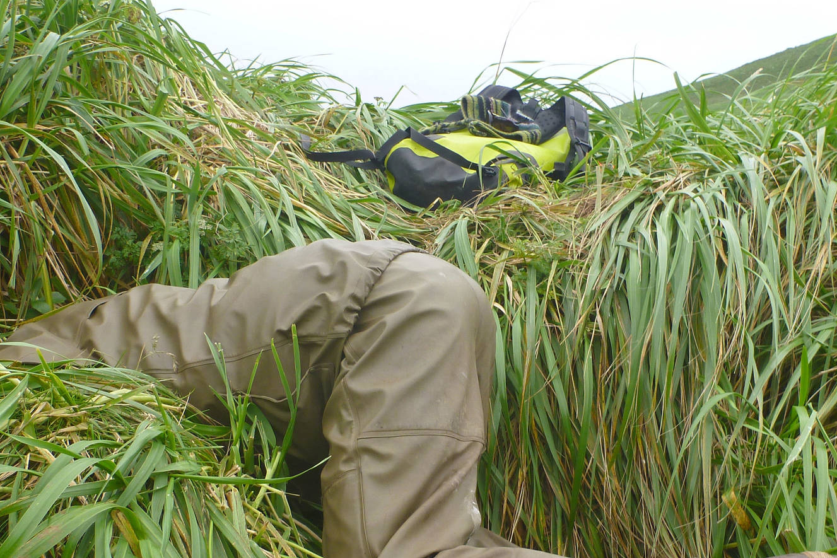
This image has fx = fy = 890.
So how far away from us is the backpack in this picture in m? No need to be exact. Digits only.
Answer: 2.3
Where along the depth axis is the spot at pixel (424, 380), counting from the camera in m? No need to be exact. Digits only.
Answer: 1.4
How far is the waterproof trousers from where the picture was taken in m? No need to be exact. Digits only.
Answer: 1.4
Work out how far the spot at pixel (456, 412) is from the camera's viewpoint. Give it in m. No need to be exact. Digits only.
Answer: 1.5
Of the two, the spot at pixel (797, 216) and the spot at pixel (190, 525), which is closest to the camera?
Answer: spot at pixel (190, 525)
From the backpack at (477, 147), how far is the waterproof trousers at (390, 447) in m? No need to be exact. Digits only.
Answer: 1.1
